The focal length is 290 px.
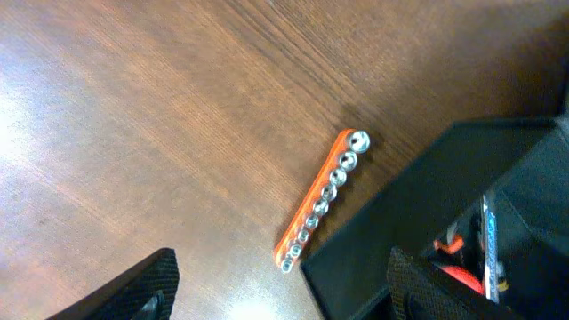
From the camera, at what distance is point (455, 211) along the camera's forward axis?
0.171 meters

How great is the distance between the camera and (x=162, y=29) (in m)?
0.202

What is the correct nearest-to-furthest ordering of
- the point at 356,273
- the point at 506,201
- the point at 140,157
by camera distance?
the point at 356,273
the point at 140,157
the point at 506,201

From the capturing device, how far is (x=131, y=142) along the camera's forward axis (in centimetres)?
20.7

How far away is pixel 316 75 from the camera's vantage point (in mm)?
223

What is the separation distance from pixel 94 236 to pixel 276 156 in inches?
5.77

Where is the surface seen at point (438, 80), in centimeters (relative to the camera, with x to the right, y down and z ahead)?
(12.9, -6.7, 24.0)

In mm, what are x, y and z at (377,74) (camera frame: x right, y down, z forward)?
(74, -69, 231)

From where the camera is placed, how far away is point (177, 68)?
0.206 meters

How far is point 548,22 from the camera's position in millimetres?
251

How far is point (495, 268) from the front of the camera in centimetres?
24.4

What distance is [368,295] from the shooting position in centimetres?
16.7

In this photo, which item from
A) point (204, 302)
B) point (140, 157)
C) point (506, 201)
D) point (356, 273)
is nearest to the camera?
point (356, 273)

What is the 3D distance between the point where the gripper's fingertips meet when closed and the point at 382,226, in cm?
13.3

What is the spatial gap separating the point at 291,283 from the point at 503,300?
209 mm

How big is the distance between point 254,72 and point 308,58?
4.2cm

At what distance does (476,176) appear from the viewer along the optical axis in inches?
7.18

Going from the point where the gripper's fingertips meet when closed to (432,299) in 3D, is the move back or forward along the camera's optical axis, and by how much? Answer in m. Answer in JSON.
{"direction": "back", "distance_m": 0.026}

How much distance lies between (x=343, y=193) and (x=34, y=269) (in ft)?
0.780

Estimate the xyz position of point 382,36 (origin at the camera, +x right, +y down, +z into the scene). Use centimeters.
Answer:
(7.8, -9.9, 22.8)

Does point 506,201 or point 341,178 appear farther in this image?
point 506,201

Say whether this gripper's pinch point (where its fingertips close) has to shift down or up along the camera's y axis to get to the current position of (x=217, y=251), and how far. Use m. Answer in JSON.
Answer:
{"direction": "down", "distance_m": 0.038}

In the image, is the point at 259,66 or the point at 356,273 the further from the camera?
the point at 259,66

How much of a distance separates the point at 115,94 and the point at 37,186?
84mm

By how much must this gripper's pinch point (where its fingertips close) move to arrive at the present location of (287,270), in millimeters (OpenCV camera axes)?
(3, 52, 128)

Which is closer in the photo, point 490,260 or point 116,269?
point 116,269

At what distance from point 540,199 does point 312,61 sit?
0.687 ft
